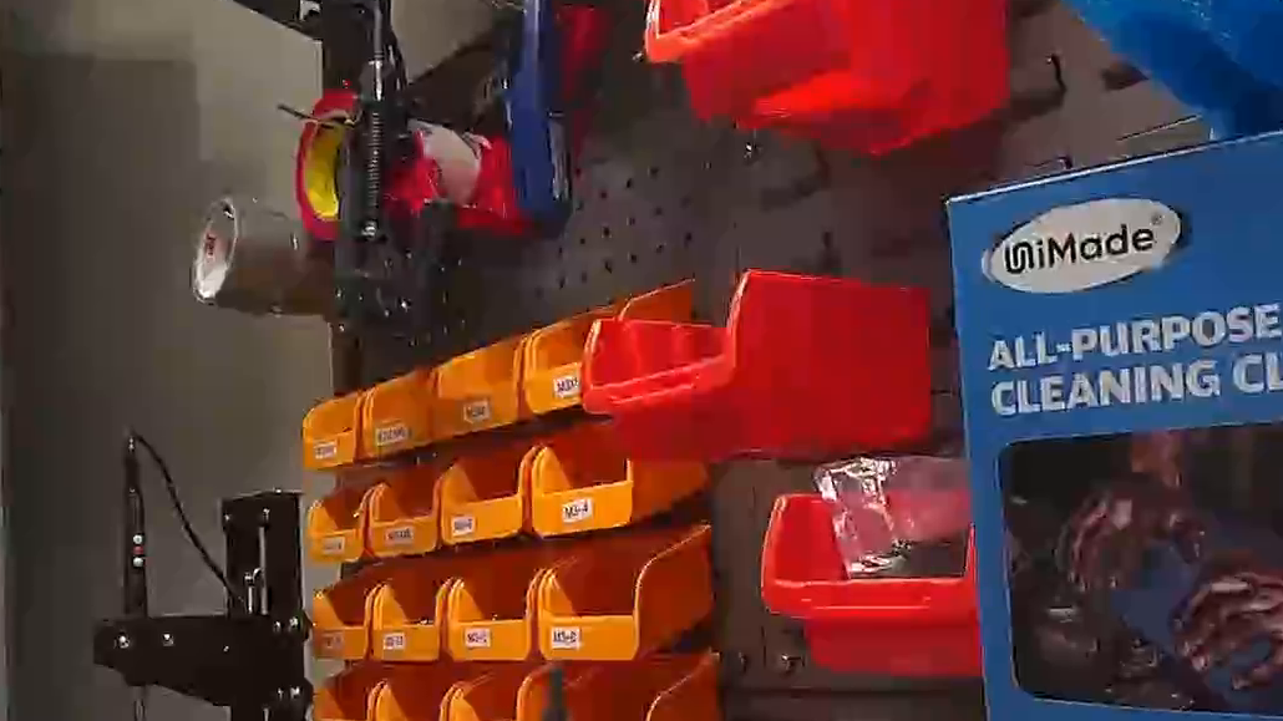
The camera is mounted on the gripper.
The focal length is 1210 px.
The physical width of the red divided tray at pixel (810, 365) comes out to 8.1 cm.
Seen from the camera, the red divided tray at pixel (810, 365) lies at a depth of 54.6 cm.
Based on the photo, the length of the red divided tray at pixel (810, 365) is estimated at 17.1 cm.
